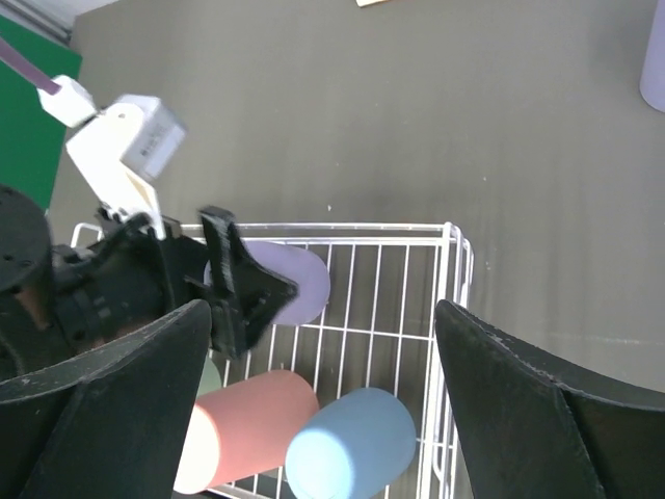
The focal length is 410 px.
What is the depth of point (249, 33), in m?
0.569
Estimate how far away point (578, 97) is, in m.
0.373
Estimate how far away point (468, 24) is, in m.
0.432
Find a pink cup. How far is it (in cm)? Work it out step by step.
Position in the image: (245, 423)
Endpoints: (226, 388), (255, 473)
Size in the image = sqrt((255 - 226)**2 + (473 - 388)**2) = 90 px
True size ~ 6.7 cm
Distance = focal length * true size / size in the image = 410 * 6.7 / 90 = 30.5 cm
